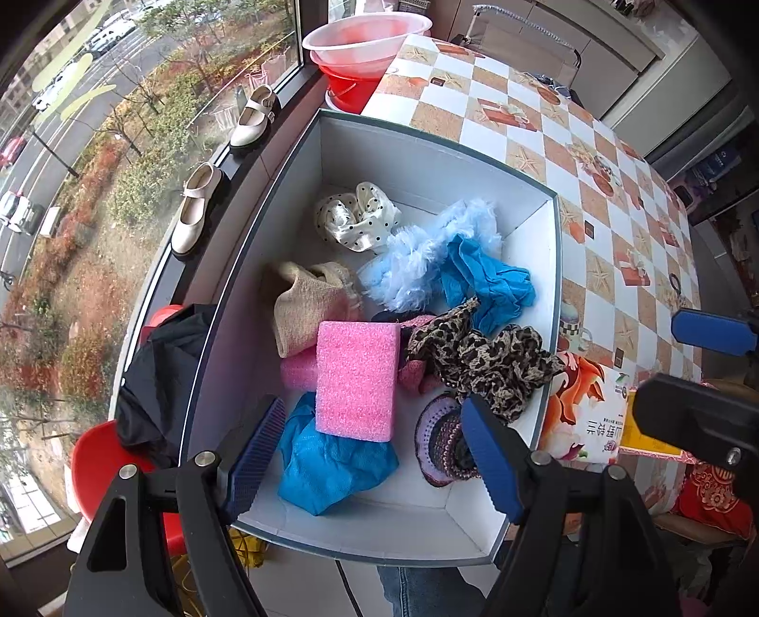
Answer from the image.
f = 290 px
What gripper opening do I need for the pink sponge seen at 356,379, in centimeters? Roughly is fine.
roughly 5 centimeters

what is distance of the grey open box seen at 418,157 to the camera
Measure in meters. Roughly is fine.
I'd estimate 0.21 meters.

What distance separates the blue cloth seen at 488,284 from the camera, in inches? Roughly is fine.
Looks like 8 inches.

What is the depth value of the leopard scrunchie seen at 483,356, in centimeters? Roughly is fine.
I'd estimate 16 centimeters.

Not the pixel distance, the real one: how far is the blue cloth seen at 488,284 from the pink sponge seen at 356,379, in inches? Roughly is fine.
They're about 5 inches apart.

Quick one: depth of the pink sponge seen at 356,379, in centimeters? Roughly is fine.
That's 16 centimeters.

